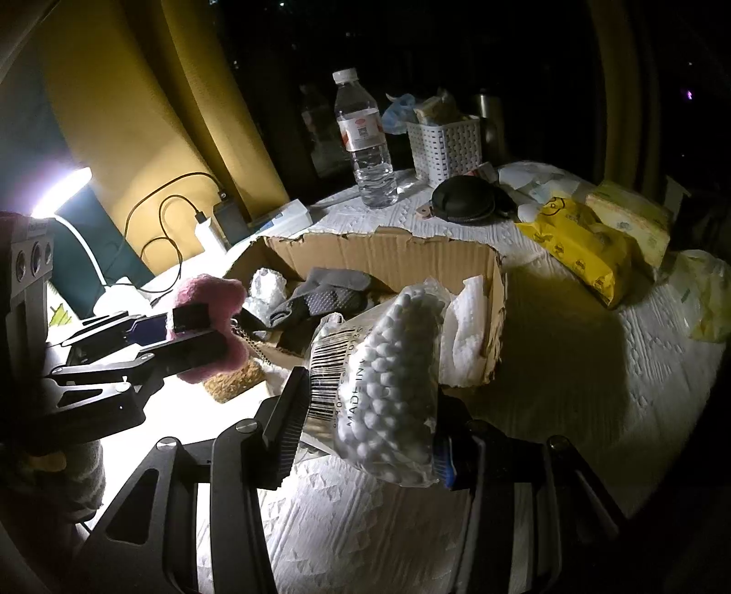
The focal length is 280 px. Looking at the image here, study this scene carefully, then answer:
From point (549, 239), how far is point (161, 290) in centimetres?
59.3

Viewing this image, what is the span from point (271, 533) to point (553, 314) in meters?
0.316

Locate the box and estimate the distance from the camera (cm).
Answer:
[389, 251], 26.1 cm

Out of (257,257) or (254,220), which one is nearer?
(257,257)

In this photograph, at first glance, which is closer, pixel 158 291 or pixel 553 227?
pixel 553 227

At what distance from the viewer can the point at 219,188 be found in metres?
0.382

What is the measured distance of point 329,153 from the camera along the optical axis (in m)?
0.596

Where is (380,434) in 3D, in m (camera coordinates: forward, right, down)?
(0.076, 0.005, 0.040)

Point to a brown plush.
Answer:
(233, 381)

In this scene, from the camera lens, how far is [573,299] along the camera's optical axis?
0.233 meters

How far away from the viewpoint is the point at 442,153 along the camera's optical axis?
1.245 ft

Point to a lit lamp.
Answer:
[60,192]

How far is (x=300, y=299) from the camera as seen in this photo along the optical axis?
10.89 inches

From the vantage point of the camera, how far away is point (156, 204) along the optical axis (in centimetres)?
35.4

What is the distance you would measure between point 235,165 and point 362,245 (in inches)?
10.68

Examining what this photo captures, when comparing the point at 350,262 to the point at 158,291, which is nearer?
the point at 350,262

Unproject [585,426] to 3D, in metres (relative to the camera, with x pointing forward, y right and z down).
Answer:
(0.153, 0.175, 0.100)

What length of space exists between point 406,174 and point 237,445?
53.0 cm

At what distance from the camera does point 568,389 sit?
178mm

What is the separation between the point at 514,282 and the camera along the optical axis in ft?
0.877
